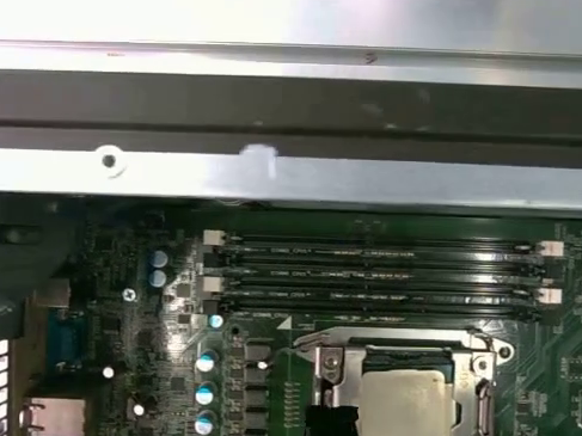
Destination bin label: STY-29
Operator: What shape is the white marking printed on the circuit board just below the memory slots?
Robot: It is a small white triangle.
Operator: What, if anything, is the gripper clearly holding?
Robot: The gripper isn't clearly seen holding anything in this photo.
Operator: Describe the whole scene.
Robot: The photo looks down into an open computer or server chassis, with metal rails running across the top. Below them is a green circuit board with long dark memory slots, a processor in a metal socket frame, and rows of small electronic parts. Metal connector ports sit at the lower left.
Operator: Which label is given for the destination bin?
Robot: The destination bin's label is STY-29.
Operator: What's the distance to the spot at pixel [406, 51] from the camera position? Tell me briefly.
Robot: About 253 mm from the camera.
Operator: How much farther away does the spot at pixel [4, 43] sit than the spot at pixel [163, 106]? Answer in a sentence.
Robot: It's 180 mm farther away.
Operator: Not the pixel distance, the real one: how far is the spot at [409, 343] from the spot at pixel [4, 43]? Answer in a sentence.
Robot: They're about 256 mm apart.
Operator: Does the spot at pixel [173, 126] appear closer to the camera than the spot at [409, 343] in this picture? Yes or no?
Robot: yes
